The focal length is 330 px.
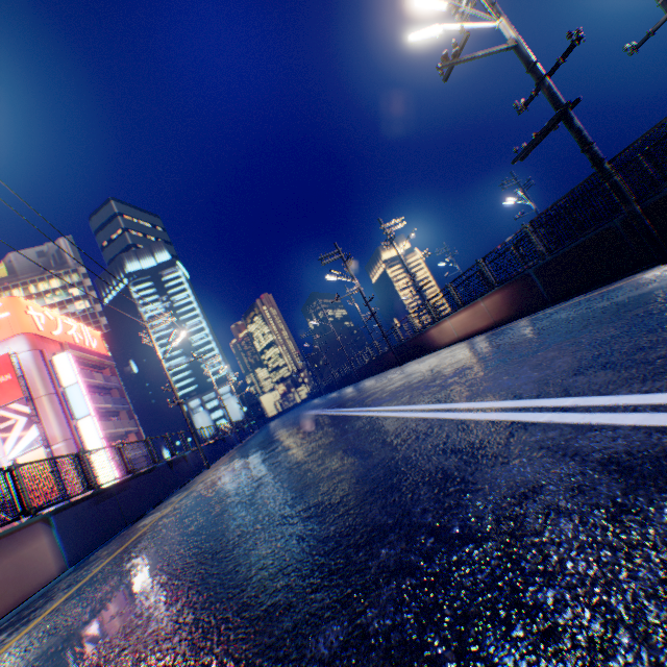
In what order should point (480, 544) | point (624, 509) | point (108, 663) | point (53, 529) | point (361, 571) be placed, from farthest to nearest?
point (53, 529)
point (108, 663)
point (361, 571)
point (480, 544)
point (624, 509)

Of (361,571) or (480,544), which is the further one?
(361,571)

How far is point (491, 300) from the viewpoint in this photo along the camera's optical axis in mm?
12812

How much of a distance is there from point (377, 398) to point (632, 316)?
21.2 ft

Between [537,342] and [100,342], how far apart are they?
52736 millimetres

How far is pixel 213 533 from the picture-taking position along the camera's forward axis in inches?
164

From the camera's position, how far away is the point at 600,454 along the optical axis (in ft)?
5.63

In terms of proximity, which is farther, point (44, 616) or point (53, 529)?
point (53, 529)

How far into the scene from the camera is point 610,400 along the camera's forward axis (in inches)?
88.4

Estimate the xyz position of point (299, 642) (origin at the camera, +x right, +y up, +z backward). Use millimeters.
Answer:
(-151, -1379, -1488)

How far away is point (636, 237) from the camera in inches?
303

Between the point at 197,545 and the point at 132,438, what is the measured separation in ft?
159

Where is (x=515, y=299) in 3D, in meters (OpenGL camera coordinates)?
(6.39, 1.19, -11.73)

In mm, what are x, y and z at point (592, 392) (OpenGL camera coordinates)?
(1960, -446, -2523)

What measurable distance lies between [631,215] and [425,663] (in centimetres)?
929

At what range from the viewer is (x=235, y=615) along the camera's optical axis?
1.99 m

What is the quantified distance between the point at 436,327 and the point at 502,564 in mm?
16667

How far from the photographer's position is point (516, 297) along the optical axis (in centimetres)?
1164

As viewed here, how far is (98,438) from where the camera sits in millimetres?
31531

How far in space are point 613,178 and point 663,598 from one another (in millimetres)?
9056

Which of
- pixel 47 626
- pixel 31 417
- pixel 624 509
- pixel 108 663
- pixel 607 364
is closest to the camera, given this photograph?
pixel 624 509

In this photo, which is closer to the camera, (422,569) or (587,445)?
(422,569)

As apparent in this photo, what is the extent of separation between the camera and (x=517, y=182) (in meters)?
27.7
